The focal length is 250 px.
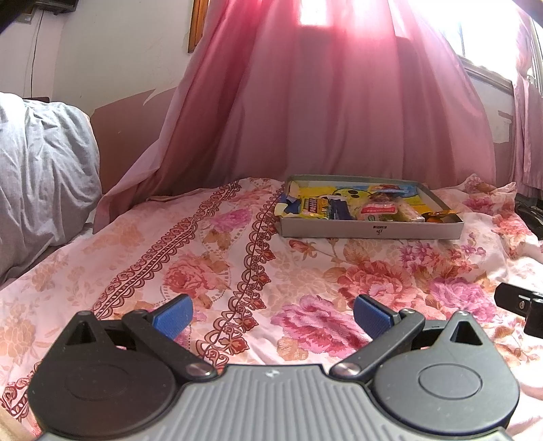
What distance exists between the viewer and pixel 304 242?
1.390 feet

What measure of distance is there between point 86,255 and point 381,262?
0.517 metres

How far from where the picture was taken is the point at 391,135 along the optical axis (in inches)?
26.81

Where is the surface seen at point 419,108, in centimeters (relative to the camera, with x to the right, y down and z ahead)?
(48.0, -41.8, 64.7)

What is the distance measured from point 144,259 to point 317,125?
0.628 metres

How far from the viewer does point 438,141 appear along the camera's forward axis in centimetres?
63.8

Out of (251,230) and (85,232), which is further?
(85,232)

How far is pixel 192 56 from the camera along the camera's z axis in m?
0.456

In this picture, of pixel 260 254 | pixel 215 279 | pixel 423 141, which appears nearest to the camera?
pixel 215 279

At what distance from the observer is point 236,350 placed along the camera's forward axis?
0.772ft

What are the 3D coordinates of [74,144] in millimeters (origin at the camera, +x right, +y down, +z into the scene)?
(-497, -226, 448)

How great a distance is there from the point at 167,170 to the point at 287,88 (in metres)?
0.431

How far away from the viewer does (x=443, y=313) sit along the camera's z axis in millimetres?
302

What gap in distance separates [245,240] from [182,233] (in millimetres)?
144

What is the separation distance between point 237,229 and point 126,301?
8.96 inches

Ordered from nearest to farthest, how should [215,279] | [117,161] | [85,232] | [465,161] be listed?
1. [215,279]
2. [85,232]
3. [465,161]
4. [117,161]

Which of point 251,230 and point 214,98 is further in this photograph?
point 214,98

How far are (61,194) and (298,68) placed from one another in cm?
73.3

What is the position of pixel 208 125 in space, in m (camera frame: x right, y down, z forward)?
(-0.192, -0.325, 0.674)

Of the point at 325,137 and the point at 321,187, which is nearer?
the point at 321,187

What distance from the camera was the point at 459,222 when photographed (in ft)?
1.223

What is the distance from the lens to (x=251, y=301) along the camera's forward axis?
334mm

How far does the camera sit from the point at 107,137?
85.9 centimetres
